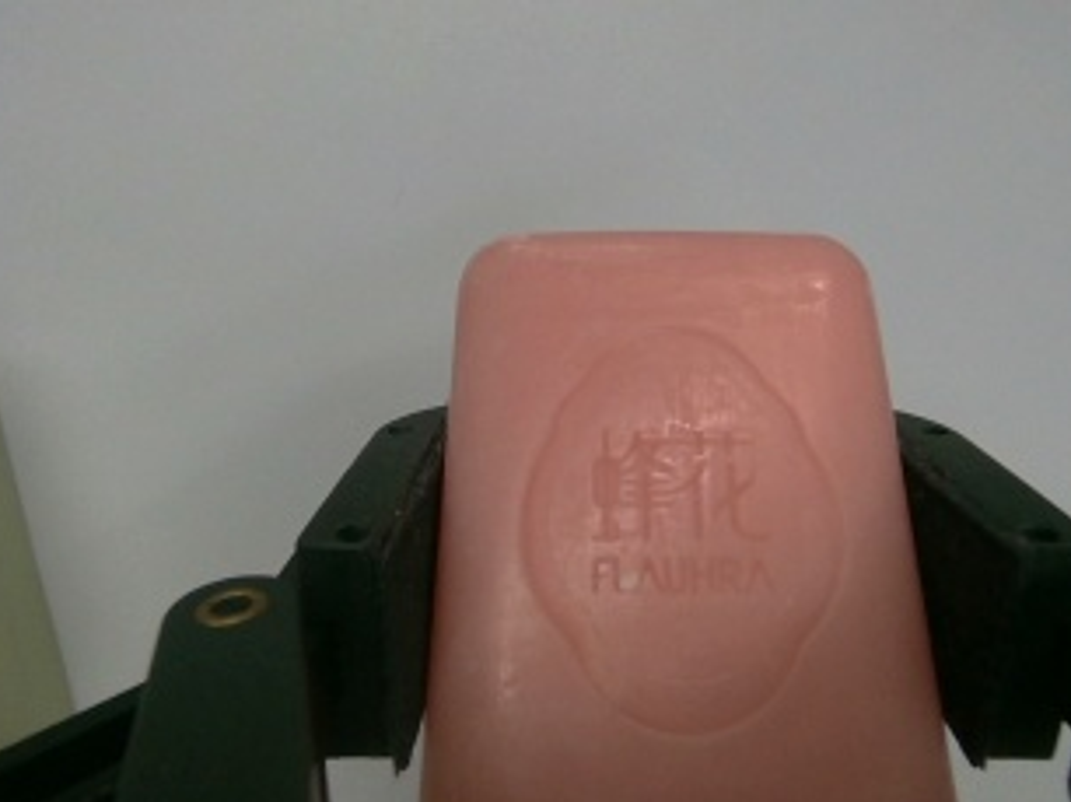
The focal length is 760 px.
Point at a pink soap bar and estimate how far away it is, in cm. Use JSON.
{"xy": [684, 562], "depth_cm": 6.9}
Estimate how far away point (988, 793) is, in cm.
15.3
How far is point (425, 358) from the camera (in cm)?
19.6
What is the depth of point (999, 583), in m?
0.065
